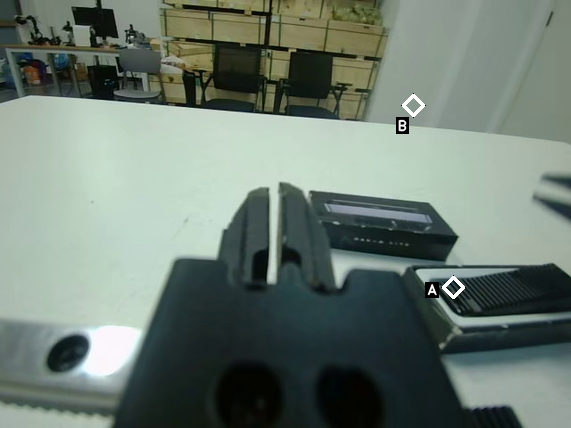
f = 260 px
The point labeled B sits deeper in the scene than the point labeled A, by 244.3 cm.
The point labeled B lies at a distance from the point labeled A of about 299.3 cm.
